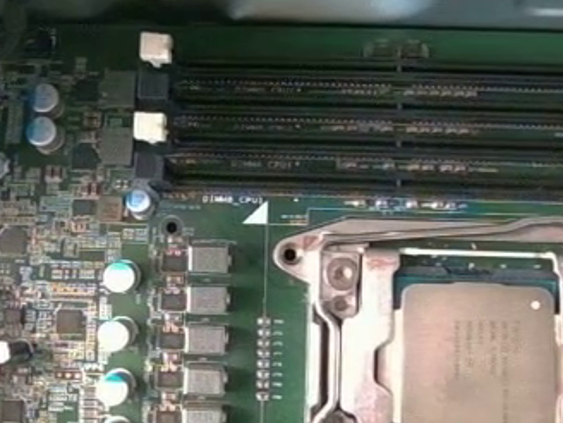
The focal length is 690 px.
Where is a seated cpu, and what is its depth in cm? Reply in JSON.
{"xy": [476, 367], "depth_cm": 16.9}
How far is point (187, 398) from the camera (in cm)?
17.6
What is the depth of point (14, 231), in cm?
18.4
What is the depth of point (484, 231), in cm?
17.7
